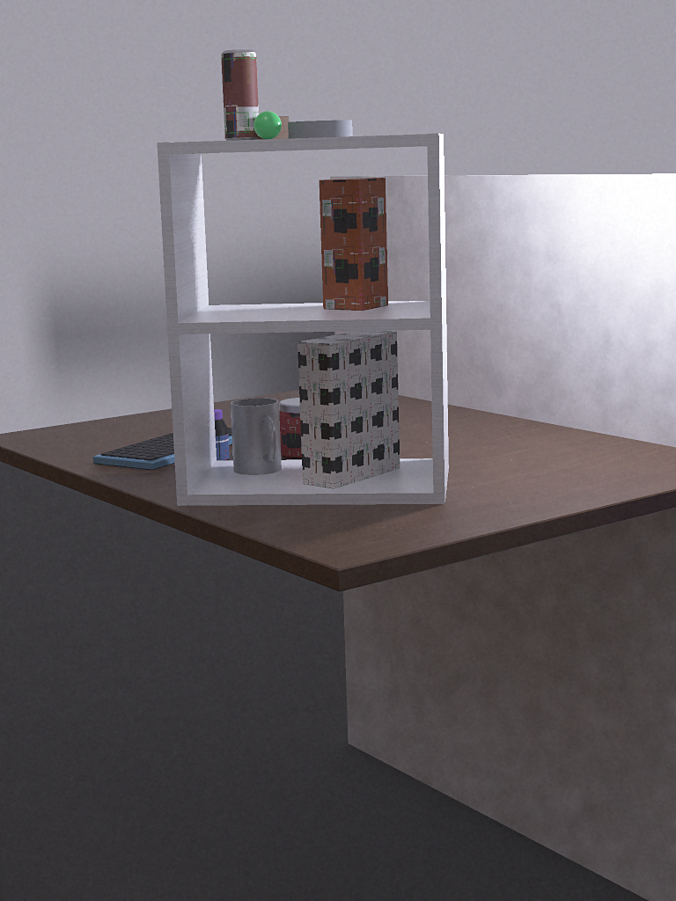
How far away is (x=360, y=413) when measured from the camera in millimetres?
2183

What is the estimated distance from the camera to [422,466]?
2.284 meters

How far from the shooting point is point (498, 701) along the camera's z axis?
293.3cm

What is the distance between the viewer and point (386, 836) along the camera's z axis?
9.658ft

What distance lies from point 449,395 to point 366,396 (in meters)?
0.750

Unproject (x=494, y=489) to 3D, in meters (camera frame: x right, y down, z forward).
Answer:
(0.238, 0.060, 2.189)

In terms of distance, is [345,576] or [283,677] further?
[283,677]

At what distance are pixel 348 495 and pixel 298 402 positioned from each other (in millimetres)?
366

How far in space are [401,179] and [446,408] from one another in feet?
2.764

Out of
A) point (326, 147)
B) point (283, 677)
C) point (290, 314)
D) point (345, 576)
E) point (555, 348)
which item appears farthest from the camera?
point (283, 677)

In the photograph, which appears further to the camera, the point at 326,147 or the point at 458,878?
the point at 458,878

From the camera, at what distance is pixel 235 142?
2.032m

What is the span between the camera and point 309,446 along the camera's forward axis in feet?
7.115

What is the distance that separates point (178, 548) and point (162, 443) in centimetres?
265.4

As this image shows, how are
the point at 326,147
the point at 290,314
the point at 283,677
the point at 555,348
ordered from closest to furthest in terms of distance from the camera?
the point at 326,147, the point at 290,314, the point at 555,348, the point at 283,677

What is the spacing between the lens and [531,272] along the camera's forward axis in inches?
105.23

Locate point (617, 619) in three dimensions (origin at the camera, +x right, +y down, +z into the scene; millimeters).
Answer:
(510, 309, 2622)

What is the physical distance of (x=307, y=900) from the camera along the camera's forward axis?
106.35 inches

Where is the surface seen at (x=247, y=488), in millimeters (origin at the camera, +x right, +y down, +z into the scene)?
(-137, 58, 2172)

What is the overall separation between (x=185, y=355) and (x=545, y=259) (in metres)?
0.814

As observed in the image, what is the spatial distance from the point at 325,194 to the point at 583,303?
24.57 inches

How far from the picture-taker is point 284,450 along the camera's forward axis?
244.6 centimetres
